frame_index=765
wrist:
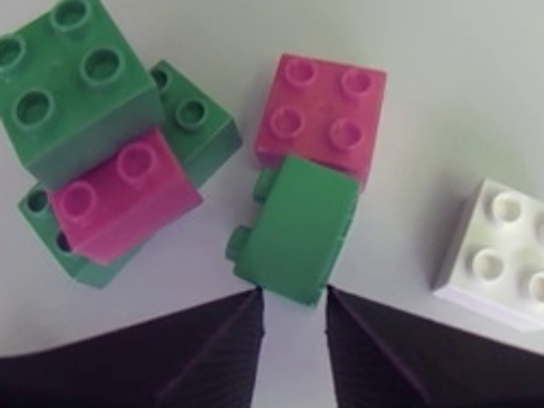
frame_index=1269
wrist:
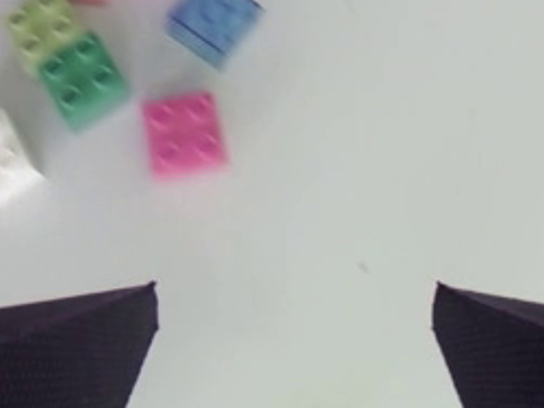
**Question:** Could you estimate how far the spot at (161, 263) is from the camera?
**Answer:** 0.209 metres

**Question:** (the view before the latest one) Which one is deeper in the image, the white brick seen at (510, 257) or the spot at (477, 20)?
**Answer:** The spot at (477, 20)

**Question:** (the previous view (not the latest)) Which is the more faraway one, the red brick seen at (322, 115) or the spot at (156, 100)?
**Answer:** The red brick seen at (322, 115)

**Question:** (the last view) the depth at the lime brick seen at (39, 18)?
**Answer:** 0.192 metres

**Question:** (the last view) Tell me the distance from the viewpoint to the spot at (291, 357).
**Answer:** 0.212 metres

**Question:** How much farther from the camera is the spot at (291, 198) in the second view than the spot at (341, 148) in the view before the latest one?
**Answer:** 0.098 metres

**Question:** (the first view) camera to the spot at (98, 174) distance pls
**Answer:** 0.106 metres

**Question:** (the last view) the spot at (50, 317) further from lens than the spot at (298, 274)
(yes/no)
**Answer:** No

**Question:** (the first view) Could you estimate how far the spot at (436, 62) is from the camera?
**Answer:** 0.154 metres

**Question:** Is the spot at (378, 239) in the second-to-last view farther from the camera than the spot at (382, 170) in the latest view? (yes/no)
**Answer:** No

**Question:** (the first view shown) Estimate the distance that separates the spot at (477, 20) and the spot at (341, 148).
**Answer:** 0.083 metres

